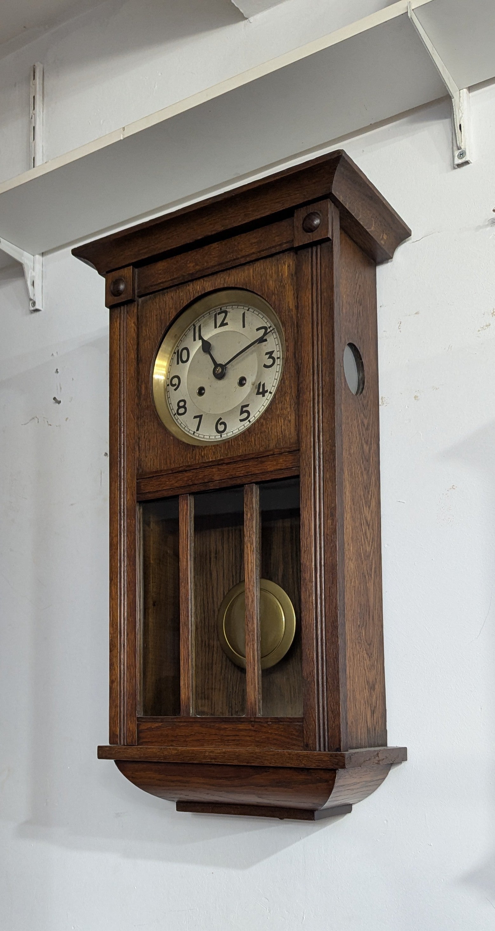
* **width of the wooden clock case in scene:** 1.0 feet
* **the clock door glass seen at <289, 585> longest visible dimension:** 0.9 feet
* **the wooden clock case actual length:** 2.4 feet
* **the clock dial width across:** 0.6 feet
* **Euclidean the clock cornice seen at <254, 211>–the clock dial seen at <218, 367>:** 0.6 feet
